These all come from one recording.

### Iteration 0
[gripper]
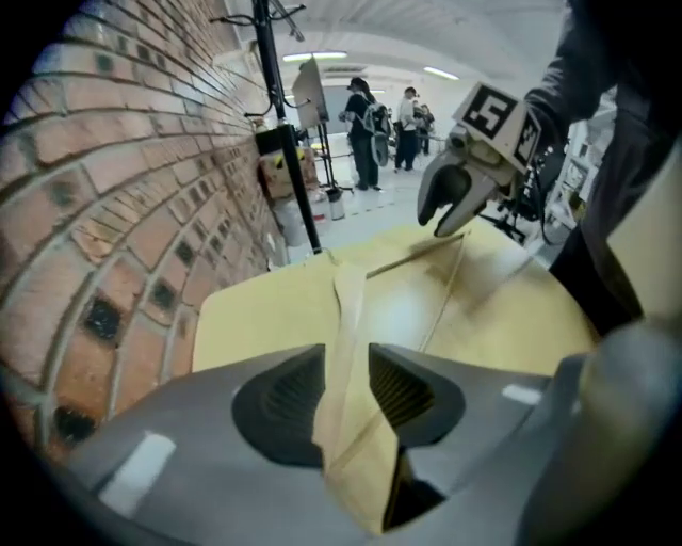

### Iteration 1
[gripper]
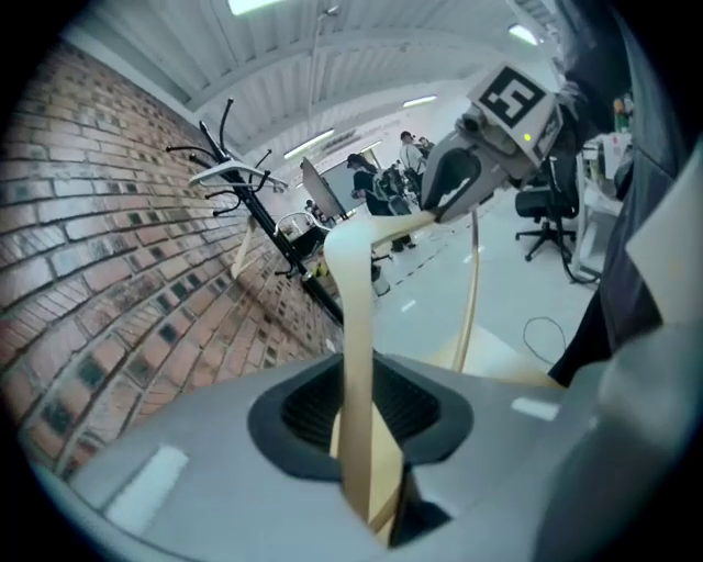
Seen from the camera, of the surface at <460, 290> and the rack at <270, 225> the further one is the surface at <460, 290>.
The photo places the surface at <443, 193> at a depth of 19.3 centimeters.
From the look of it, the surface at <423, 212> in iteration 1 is 18.7 centimeters from the camera.
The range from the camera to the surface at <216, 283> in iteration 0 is 29.1 centimeters.
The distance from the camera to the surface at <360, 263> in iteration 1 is 13.8 centimeters.
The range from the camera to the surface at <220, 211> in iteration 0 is 37.6 centimeters.
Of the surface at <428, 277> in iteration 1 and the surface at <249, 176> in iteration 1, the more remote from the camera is the surface at <428, 277> in iteration 1.
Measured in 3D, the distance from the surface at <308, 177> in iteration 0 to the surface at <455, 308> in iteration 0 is 124.7 centimeters.
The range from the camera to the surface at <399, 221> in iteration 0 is 155.0 centimeters.
